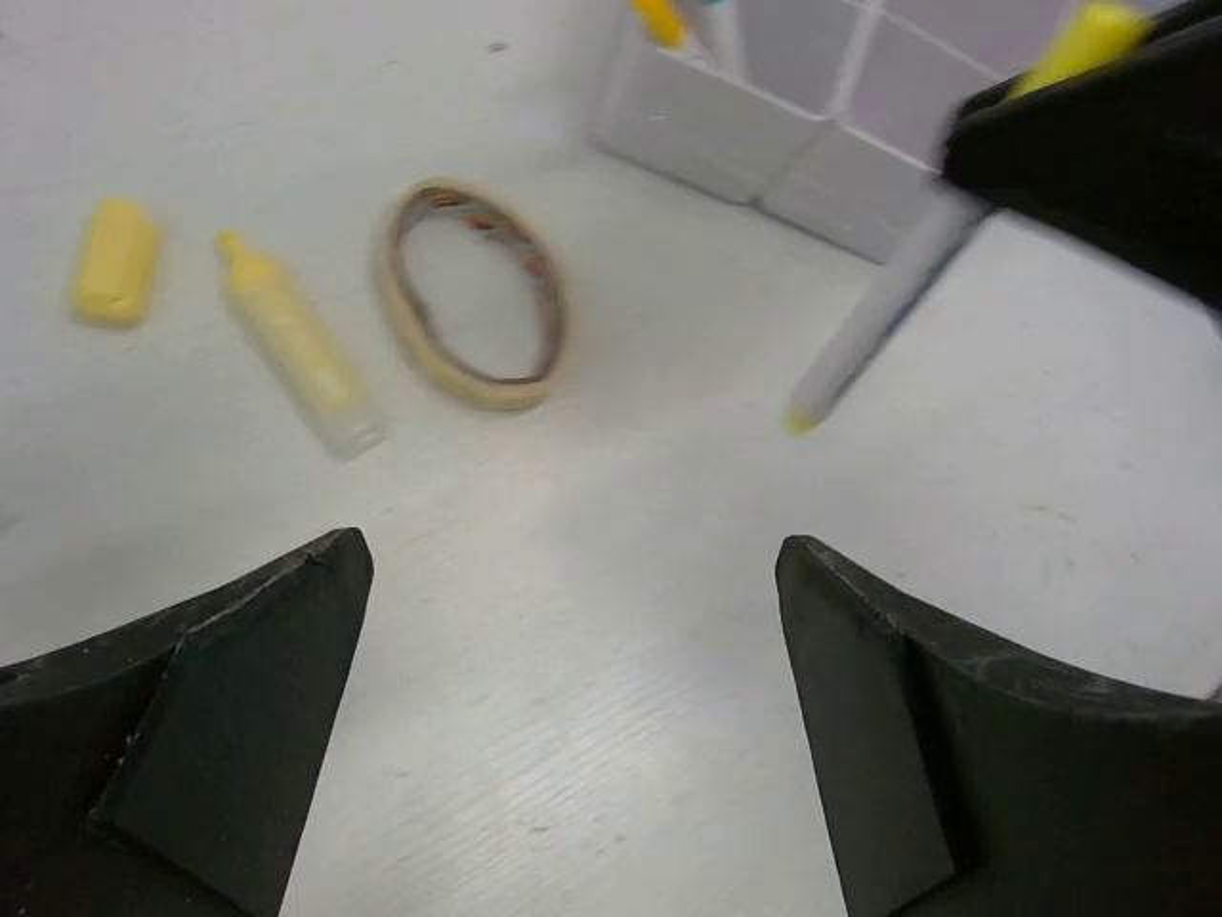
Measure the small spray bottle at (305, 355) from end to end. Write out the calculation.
Actual size ≈ 10.4 cm
Endpoints: (223, 234), (368, 447)
Apparent size = √((368 - 223)² + (447 - 234)²) = 258 px
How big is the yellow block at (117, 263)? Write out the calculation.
Actual size ≈ 4.8 cm
Endpoints: (104, 322), (131, 201)
Apparent size = √((131 - 104)² + (322 - 201)²) = 124 px
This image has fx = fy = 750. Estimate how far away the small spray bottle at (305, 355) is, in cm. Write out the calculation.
Distance = focal length × actual size / apparent size = 750 × 10.4 / 258 = 30.2 cm
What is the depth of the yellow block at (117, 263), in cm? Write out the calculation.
Distance = focal length × actual size / apparent size = 750 × 4.8 / 124 = 29.0 cm
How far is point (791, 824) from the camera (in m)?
0.318
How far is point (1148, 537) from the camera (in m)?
0.430
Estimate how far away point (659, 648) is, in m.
0.319
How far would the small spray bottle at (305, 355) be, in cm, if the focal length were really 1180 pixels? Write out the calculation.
Distance = focal length × actual size / apparent size = 1180 × 10.4 / 258 = 47.6 cm
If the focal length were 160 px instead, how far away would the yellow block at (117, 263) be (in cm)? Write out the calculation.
Distance = focal length × actual size / apparent size = 160 × 4.8 / 124 = 6.2 cm
